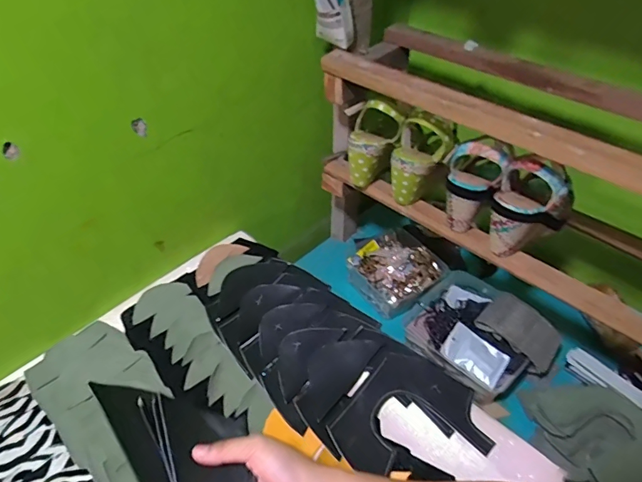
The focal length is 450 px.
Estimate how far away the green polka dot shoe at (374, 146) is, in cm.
72.7
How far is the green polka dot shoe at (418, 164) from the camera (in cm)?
69.2
